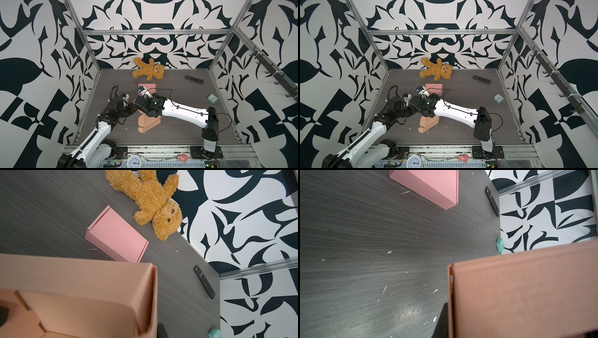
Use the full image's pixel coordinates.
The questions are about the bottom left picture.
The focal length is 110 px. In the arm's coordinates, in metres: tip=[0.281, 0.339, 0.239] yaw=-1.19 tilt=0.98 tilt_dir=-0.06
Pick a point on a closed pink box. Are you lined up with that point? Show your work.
Closed pink box: pixel (116, 239)
Going straight down, the gripper lands at: (100, 319)
Gap right in the image ≈ 0.004 m
Gap up in the image ≈ 0.189 m
Image right, in the arm's axes = (cos(yaw), sin(yaw)) = (cos(-1.19), sin(-1.19)) = (0.372, -0.928)
Image up, in the arm's axes = (-sin(yaw), cos(yaw)) = (0.928, 0.372)
Move = gap right · image right + gap up · image up = 0.004 · (0.372, -0.928) + 0.189 · (0.928, 0.372) = (0.177, 0.067) m
New position = tip + move = (0.281, 0.339) + (0.177, 0.067) = (0.458, 0.406) m
Distance to move = √(0.177² + 0.067²) = 0.189 m
Lined up (within 0.02 m)? 0.189 ≥ 0.02, so no
